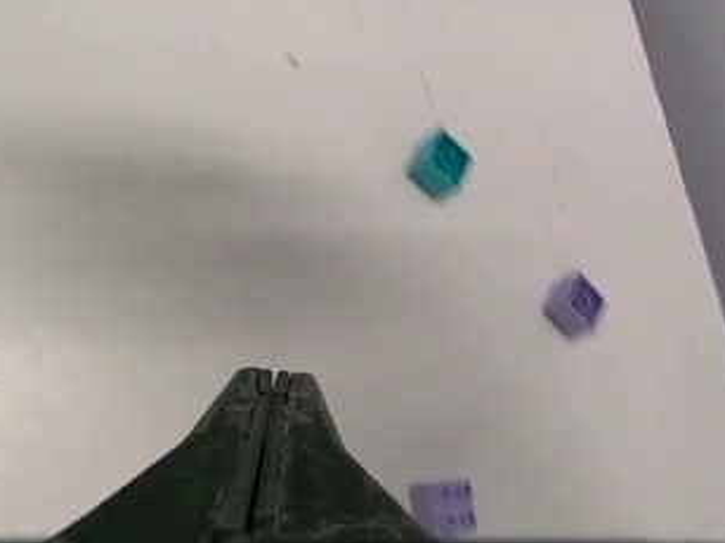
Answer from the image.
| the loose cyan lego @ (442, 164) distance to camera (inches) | 24 |
